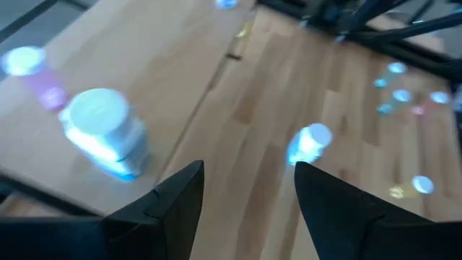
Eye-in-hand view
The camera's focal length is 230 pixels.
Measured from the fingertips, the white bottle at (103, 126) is 108 millimetres away.
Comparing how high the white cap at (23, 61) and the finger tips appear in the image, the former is higher.
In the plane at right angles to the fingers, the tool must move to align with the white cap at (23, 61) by 184 millimetres left and 45 millimetres up.
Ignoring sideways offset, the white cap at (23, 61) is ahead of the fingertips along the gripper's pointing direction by 103 millimetres.
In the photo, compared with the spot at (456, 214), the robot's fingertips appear higher.
